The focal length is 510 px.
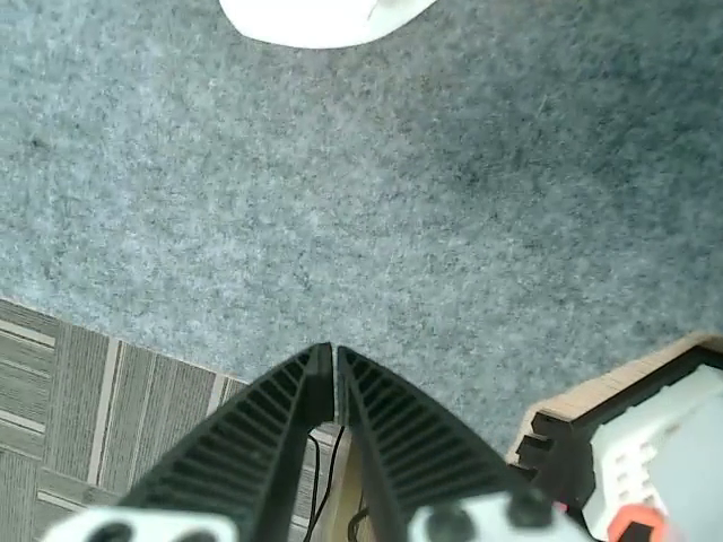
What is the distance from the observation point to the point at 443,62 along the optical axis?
17.9 cm

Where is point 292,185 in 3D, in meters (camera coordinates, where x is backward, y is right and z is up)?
(-0.201, -0.027, 0.034)

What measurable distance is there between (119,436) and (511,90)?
1255 mm

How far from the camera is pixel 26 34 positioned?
194mm

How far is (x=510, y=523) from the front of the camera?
7.2cm

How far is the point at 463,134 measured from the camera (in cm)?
18.6

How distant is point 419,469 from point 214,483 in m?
0.034

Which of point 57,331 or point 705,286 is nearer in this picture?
point 705,286

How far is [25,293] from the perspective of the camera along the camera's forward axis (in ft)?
0.765

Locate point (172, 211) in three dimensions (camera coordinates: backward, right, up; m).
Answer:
(-0.211, -0.077, 0.025)

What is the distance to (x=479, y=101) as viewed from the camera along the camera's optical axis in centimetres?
18.1

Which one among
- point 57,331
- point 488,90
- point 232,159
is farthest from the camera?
point 57,331

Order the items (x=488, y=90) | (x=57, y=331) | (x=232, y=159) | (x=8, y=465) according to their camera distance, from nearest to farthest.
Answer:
(x=488, y=90) < (x=232, y=159) < (x=57, y=331) < (x=8, y=465)

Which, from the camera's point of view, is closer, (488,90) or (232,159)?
(488,90)

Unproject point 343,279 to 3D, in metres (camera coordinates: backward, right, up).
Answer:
(-0.211, -0.007, -0.003)

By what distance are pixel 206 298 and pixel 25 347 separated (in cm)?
116.7

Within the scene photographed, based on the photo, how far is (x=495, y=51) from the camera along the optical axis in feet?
0.576

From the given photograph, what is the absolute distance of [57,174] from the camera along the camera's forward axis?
0.695 ft

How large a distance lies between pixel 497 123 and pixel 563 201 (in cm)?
3.8

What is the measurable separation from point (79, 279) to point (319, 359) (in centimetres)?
15.4

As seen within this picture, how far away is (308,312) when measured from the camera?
0.218 meters

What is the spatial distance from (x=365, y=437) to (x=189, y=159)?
0.147 metres

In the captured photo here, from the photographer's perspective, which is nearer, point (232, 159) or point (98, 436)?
point (232, 159)
